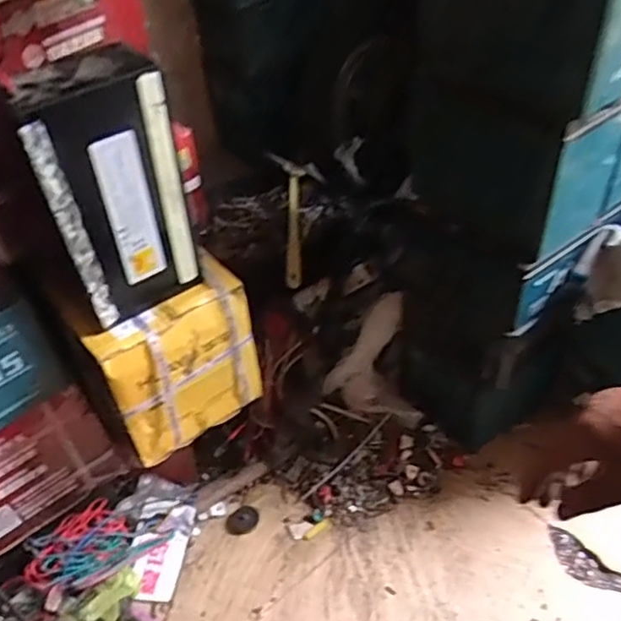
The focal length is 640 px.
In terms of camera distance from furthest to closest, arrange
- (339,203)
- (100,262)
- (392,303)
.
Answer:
(339,203), (392,303), (100,262)

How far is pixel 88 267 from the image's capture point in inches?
26.47

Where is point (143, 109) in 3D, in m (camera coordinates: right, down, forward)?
(-0.153, -0.178, 0.631)

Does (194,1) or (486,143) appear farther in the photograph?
(194,1)

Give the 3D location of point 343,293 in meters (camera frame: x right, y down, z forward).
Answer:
(0.055, -0.023, 1.093)

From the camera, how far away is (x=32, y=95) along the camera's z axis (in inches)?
22.70

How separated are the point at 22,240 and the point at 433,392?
66.3 centimetres

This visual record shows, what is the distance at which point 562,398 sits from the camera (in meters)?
0.995

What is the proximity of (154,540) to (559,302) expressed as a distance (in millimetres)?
675

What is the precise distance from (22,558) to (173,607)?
0.235m

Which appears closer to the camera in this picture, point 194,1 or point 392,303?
point 392,303

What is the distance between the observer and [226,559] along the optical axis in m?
0.940

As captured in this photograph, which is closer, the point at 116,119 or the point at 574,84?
the point at 116,119

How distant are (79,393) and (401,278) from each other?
1.745ft

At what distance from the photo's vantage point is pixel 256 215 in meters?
1.165

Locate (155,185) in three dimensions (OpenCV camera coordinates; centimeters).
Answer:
(-15.5, -12.0, 67.2)

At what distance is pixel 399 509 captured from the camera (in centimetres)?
97.5

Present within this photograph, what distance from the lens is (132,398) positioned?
2.433ft

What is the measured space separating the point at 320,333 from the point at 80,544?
1.627ft

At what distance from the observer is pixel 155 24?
1.212 meters

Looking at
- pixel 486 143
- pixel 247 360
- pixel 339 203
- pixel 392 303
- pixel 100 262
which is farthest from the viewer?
pixel 339 203

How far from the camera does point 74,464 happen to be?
2.823 ft

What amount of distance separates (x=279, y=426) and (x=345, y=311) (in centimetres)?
22.7
